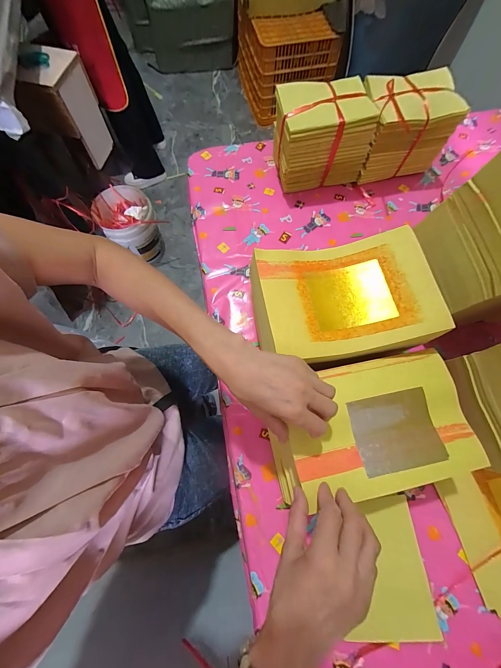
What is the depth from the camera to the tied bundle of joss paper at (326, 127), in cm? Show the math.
Edges: (324, 82), (324, 186)
True size across the line of sight ≈ 20.3 cm
Apparent size = 186 - 82 = 104 px
Focal length ≈ 270 px
Depth = focal length · true size / apparent size = 270 · 20.3 / 104 = 52.7 cm
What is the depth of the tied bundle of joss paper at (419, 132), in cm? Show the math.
Edges: (413, 73), (413, 174)
True size across the line of sight ≈ 20.3 cm
Apparent size = 174 - 73 = 101 px
Depth = focal length · true size / apparent size = 270 · 20.3 / 101 = 54.3 cm
